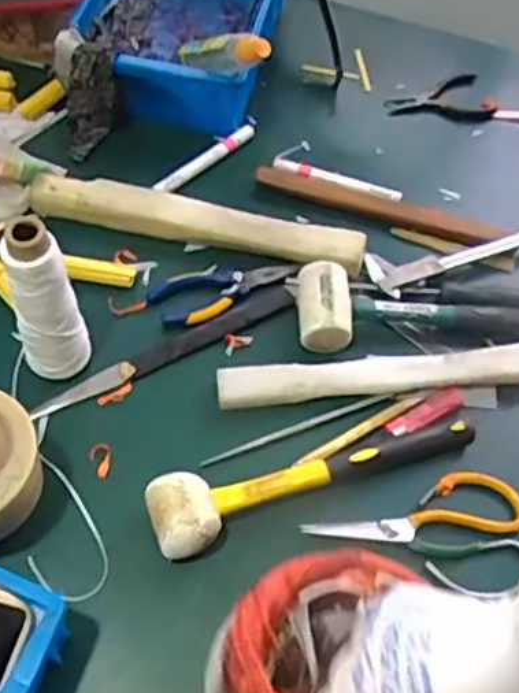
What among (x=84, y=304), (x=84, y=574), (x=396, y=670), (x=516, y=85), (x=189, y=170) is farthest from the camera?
(x=516, y=85)

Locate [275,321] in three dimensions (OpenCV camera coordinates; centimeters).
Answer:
(1.6, -2.4, 74.0)

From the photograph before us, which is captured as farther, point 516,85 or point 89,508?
point 516,85

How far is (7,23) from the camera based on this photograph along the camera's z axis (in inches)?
35.49

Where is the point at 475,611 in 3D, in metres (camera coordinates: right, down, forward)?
(0.103, 0.126, 0.357)

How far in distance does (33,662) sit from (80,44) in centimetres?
60.5

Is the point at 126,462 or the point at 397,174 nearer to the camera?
the point at 126,462

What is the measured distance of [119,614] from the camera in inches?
22.46

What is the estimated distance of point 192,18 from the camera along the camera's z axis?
99.8 cm

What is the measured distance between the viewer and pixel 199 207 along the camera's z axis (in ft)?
2.535

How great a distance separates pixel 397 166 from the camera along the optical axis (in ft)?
2.888

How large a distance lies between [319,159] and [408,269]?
183 mm

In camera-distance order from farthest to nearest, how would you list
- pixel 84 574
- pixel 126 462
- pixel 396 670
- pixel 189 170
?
pixel 189 170, pixel 126 462, pixel 84 574, pixel 396 670

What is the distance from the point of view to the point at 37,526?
61.1 centimetres

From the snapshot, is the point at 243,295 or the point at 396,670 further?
the point at 243,295

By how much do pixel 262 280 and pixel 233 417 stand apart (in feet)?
0.484

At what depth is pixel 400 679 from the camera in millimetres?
320

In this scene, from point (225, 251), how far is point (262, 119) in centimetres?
20.3

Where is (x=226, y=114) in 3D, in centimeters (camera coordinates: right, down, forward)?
(-3.6, -25.5, 85.8)

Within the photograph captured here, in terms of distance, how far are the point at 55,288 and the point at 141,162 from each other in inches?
21.71

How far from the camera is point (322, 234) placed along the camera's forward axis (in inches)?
29.99

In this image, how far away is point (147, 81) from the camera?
0.820 meters

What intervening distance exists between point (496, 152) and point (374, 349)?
334mm
